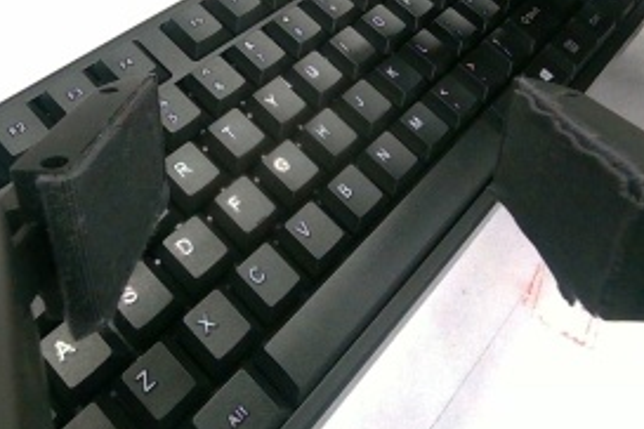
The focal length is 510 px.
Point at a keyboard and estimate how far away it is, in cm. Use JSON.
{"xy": [333, 76], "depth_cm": 17.5}
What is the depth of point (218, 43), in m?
0.177
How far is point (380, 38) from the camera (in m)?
0.189
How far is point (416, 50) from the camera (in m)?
0.188
